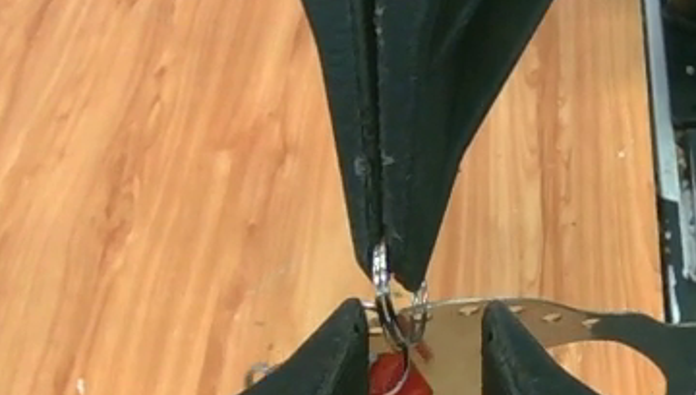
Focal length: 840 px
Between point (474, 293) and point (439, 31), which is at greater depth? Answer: Point (474, 293).
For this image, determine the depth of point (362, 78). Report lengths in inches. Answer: 5.3 in.
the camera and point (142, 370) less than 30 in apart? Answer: Yes.
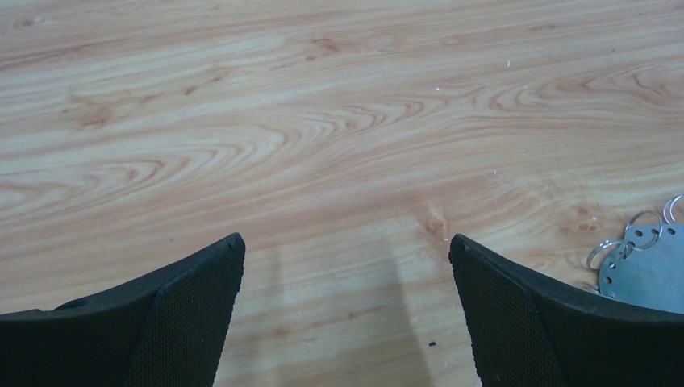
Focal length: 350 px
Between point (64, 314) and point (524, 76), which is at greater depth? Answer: Point (524, 76).
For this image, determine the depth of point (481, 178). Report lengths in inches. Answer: 8.7 in.
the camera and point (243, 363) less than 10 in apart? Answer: Yes.
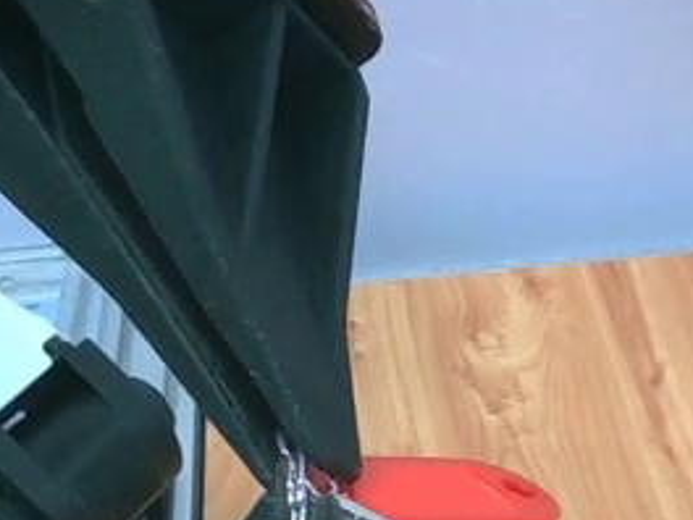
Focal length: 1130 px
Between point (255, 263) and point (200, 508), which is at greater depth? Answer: Point (200, 508).
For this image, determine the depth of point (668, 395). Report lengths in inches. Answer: 24.7 in.
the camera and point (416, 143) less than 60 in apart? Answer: Yes.
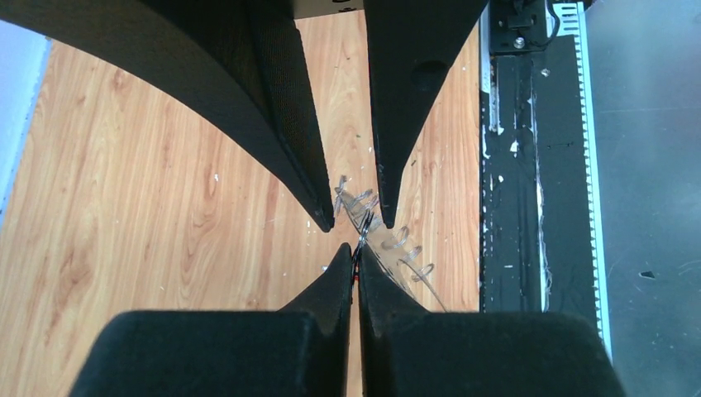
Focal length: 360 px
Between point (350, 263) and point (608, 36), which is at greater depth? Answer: Point (608, 36).
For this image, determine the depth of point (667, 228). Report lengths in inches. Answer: 15.2 in.
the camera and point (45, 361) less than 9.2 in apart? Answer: No.
